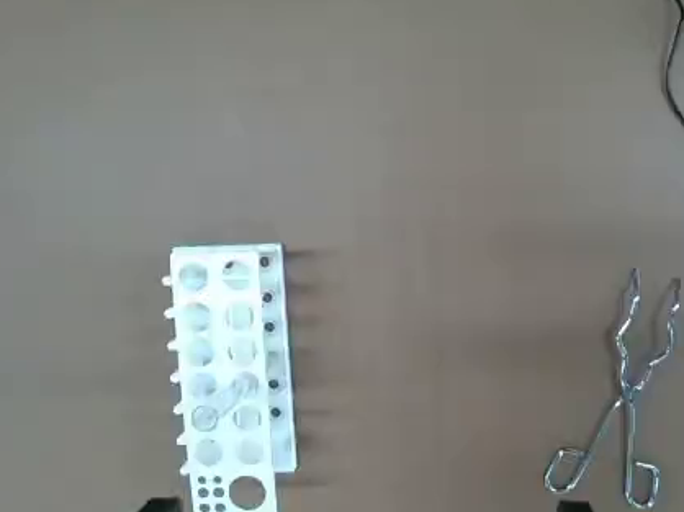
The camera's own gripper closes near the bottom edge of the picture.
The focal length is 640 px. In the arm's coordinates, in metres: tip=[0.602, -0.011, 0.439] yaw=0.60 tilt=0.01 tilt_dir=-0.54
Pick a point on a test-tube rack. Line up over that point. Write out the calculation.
Test-tube rack: pixel (229, 380)
Going straight down, the gripper lands at: (405, 294)
Error right in the picture ≈ -0.140 m
Error up in the picture ≈ -0.057 m
Picture right, in the arm's axes = (cos(yaw), sin(yaw)) = (cos(0.60), sin(0.60)) = (0.825, 0.565)
Picture up, in the arm's axes = (-sin(yaw), cos(yaw)) = (-0.565, 0.825)
Move = error right * picture right + error up * picture up = -0.140 * (0.825, 0.565) + (-0.057) * (-0.565, 0.825) = (-0.083, -0.126) m
Goal = tip + move = (0.602, -0.011) + (-0.083, -0.126) = (0.519, -0.137) m
Length of the move = sqrt((-0.083)^2 + (-0.126)^2) = 0.151 m
Lined up already (within 0.02 m)? 0.151 >= 0.02, so no
